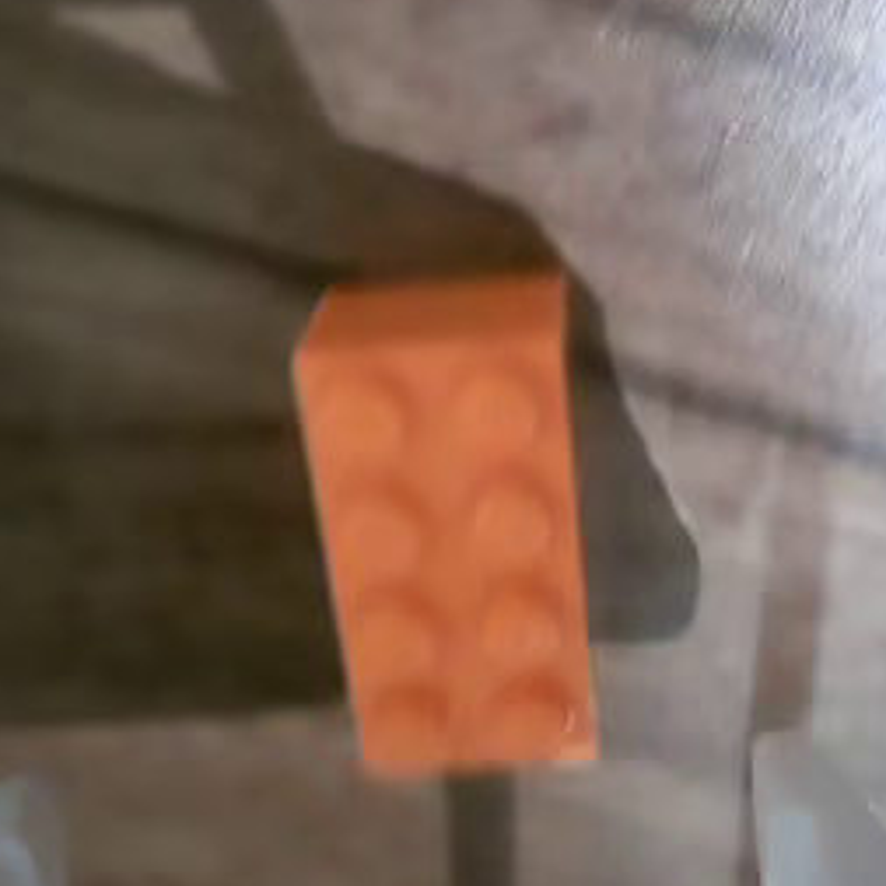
> Depth of the lego block from the viewer?
~9.1 centimetres
> Let me know the length of the lego block.
~4.0 centimetres
> width of the lego block?
~2.0 centimetres
